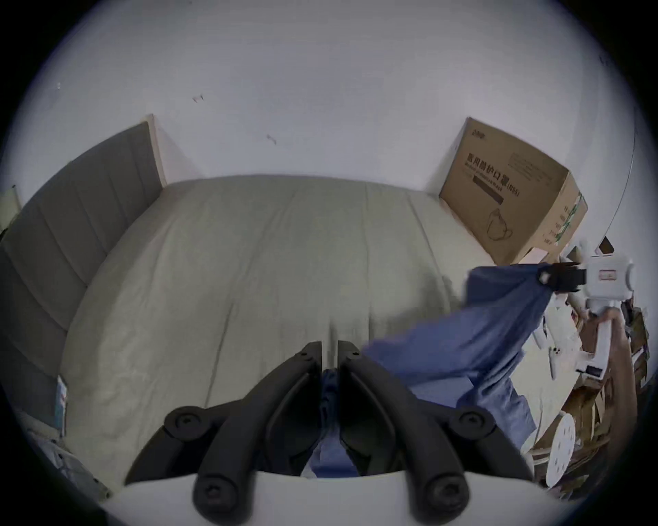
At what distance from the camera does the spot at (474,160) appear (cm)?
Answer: It's about 68.0 centimeters away.
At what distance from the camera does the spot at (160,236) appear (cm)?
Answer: It's about 45.4 centimeters away.
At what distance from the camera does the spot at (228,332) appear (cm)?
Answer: It's about 31.6 centimeters away.
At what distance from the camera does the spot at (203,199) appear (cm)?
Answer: It's about 61.8 centimeters away.
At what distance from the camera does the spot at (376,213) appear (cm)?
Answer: It's about 66.9 centimeters away.
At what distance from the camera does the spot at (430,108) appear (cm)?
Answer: It's about 62.1 centimeters away.
